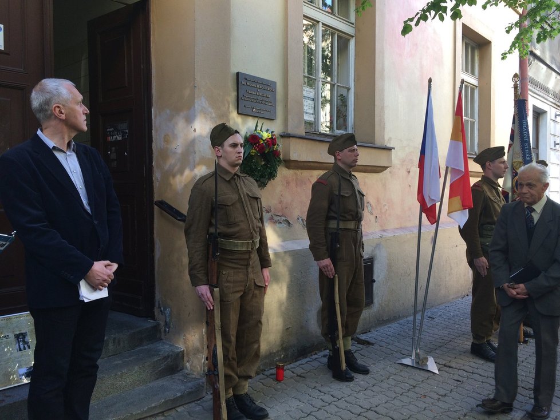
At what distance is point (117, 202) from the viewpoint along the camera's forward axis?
275cm

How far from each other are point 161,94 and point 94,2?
1789 mm

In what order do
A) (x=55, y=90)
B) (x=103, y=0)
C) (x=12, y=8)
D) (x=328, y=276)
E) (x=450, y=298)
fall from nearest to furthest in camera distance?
(x=55, y=90) < (x=12, y=8) < (x=328, y=276) < (x=103, y=0) < (x=450, y=298)

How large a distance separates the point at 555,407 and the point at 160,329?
3085 mm

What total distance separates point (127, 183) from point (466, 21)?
619cm

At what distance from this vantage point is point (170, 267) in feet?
13.0

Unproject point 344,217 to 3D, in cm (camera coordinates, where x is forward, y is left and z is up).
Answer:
(424, -55, -7)

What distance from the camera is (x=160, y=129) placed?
13.2 ft

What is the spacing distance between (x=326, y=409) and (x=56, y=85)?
2.74 m

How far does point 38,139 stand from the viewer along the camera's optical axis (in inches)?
93.5

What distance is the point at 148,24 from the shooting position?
13.3 feet

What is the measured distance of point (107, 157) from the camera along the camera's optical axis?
4512 millimetres

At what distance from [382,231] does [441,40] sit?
10.5ft

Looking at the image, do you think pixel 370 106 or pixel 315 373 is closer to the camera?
pixel 315 373

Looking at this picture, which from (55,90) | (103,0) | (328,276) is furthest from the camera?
(103,0)

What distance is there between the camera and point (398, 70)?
635cm

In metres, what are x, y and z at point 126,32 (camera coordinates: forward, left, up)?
(4.25, 1.31, 1.52)

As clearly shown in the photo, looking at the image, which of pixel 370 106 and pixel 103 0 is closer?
pixel 103 0

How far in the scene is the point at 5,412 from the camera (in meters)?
2.85

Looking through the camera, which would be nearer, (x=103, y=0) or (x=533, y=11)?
(x=103, y=0)

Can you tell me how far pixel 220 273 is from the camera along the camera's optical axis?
3.30 metres

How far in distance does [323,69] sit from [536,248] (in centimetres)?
320

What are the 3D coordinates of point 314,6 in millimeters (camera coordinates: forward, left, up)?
(5473, -381, 2246)
